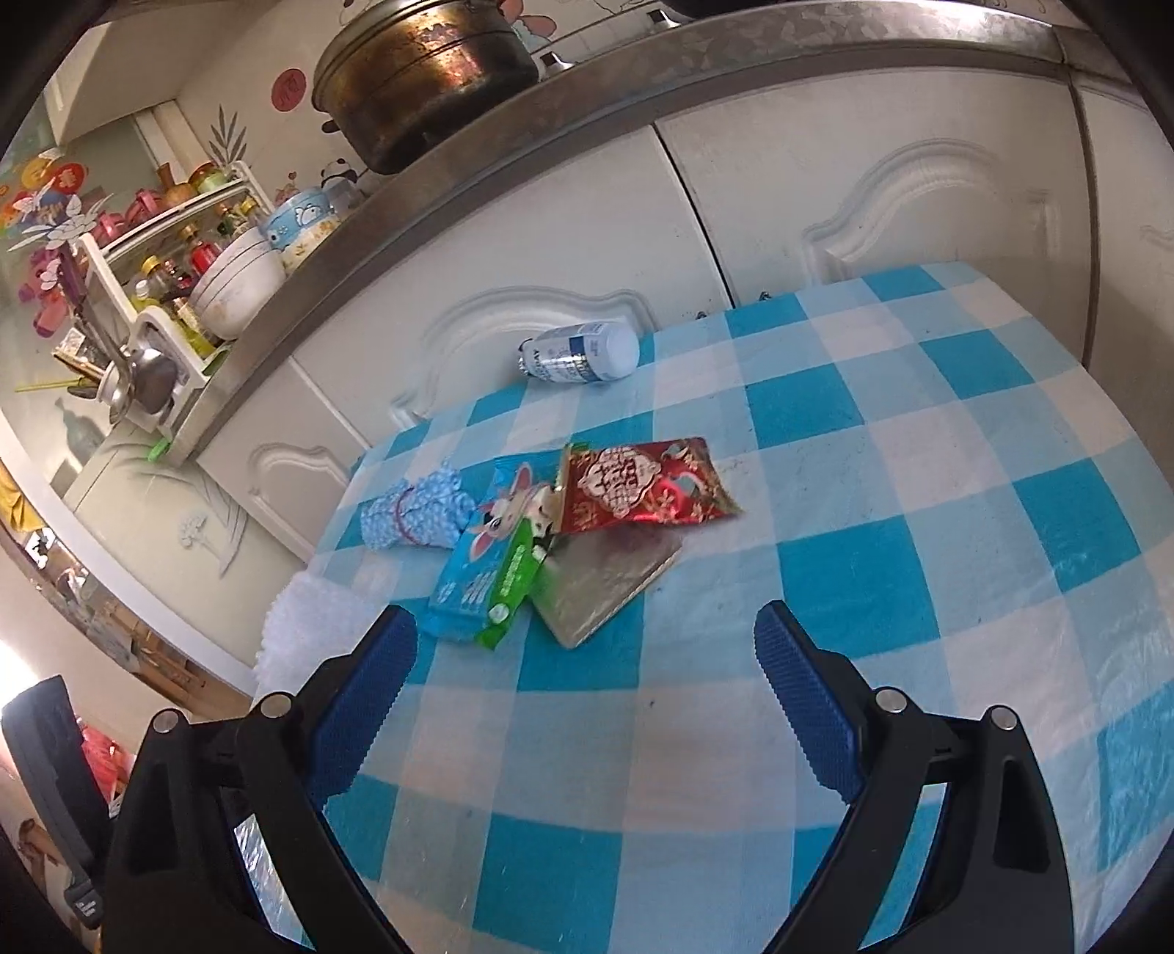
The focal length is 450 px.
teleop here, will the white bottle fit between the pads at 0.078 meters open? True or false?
True
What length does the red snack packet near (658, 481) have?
About 0.073 meters
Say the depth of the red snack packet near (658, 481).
About 0.197 meters
